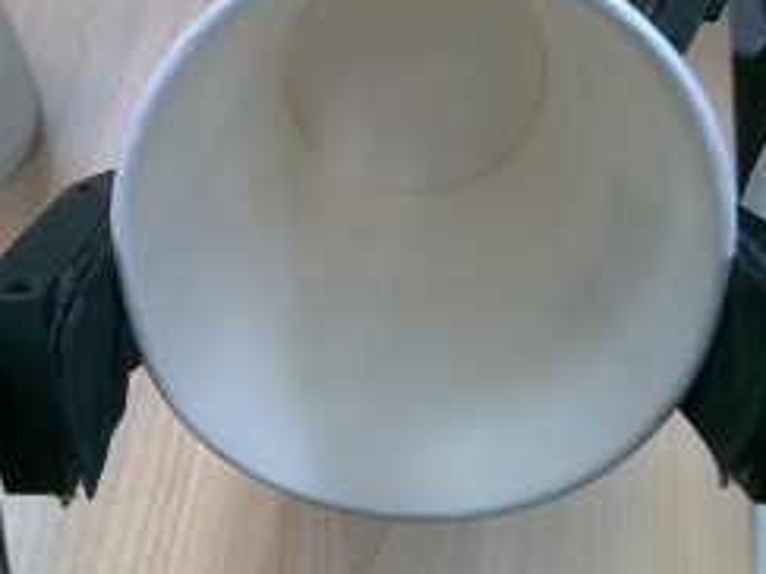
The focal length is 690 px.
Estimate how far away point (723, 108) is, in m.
0.284
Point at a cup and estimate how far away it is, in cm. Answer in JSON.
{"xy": [417, 219], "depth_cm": 15.0}
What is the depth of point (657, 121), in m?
0.082
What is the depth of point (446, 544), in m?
0.206
